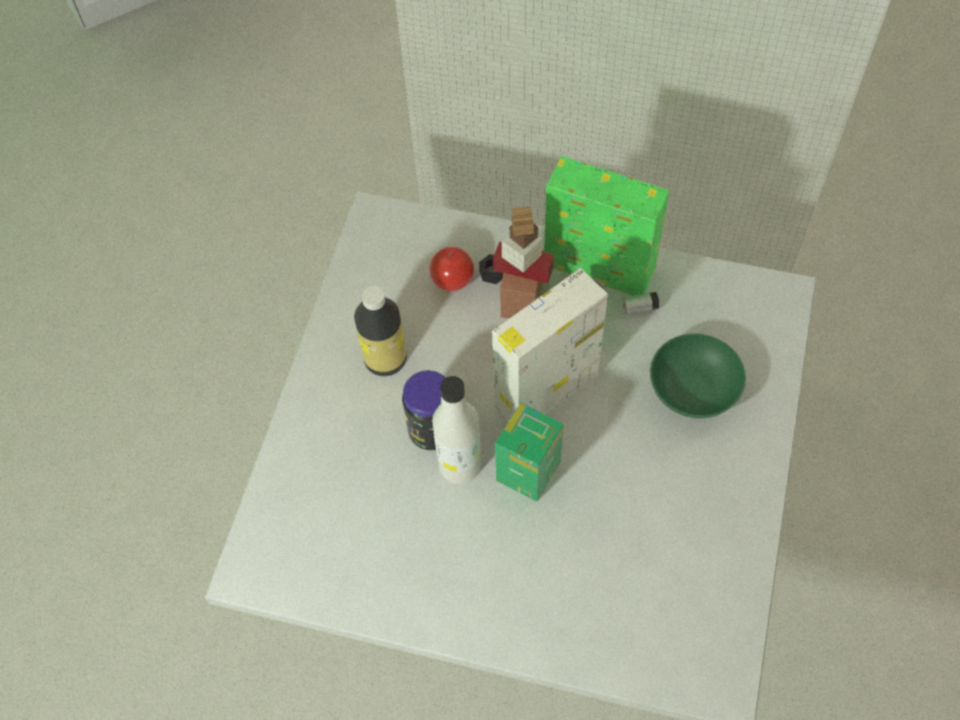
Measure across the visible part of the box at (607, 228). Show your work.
True size ≈ 17.0 cm
Edges: (545, 208), (659, 245)
Size in the image = √((659 − 545)² + (245 − 208)²) = 120 px
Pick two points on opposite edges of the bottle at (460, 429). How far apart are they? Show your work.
True size ≈ 5.7 cm
Edges: (434, 431), (478, 428)
Size in the image = √((478 − 434)² + (431 − 428)²) = 44 px
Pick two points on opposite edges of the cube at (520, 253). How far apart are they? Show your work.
True size ≈ 5.5 cm
Edges: (502, 253), (541, 254)
Size in the image = √((541 − 502)² + (254 − 253)²) = 39 px
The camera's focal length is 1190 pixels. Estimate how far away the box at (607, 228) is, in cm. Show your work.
Depth = focal length × true size ÷ size in the image = 1190 × 17.0 ÷ 120 = 168.6 cm
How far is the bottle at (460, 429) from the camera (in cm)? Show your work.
Depth = focal length × true size ÷ size in the image = 1190 × 5.7 ÷ 44 = 154.2 cm
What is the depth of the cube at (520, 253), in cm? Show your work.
Depth = focal length × true size ÷ size in the image = 1190 × 5.5 ÷ 39 = 167.8 cm
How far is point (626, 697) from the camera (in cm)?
150.0
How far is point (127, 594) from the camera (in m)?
2.39
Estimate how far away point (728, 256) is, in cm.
230.4
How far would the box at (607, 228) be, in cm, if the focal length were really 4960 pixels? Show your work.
Depth = focal length × true size ÷ size in the image = 4960 × 17.0 ÷ 120 = 702.7 cm
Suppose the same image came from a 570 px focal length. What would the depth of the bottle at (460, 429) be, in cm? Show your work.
Depth = focal length × true size ÷ size in the image = 570 × 5.7 ÷ 44 = 73.8 cm
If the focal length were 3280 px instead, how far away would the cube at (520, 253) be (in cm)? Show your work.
Depth = focal length × true size ÷ size in the image = 3280 × 5.5 ÷ 39 = 462.6 cm
